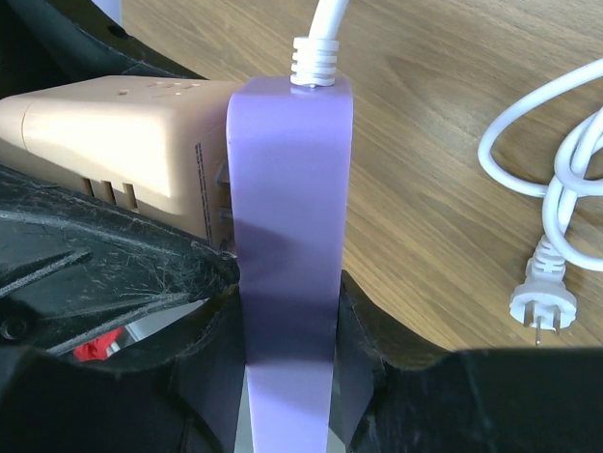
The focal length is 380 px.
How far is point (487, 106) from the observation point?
22.2 centimetres

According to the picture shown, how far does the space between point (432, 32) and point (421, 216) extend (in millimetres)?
121

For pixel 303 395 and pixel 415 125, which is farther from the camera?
pixel 415 125

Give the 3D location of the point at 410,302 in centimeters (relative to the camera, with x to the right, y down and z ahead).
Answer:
(9.0, 6.3, 31.4)

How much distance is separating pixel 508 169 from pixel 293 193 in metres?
0.181

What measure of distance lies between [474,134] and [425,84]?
0.045m

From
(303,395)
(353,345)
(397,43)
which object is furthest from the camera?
(397,43)

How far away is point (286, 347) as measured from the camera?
0.417ft

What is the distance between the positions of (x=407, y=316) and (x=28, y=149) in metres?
0.291

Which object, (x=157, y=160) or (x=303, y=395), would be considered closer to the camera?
(x=157, y=160)

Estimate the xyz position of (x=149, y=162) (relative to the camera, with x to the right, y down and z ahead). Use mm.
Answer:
(-37, -16, 93)

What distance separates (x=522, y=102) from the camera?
0.615 ft

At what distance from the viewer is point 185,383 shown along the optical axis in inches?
2.81

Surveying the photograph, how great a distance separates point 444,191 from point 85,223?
8.95 inches

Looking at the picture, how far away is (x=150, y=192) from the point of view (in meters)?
0.098

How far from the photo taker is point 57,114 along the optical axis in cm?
9.4

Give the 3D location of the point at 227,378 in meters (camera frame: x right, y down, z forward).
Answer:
(-0.020, 0.041, 0.103)

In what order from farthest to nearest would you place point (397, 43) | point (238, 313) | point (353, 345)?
point (397, 43), point (238, 313), point (353, 345)

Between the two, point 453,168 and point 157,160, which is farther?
point 453,168

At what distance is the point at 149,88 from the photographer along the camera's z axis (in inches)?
4.49

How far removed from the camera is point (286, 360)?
13.1 centimetres

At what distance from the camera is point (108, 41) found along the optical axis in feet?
0.459

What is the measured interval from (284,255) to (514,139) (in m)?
0.179
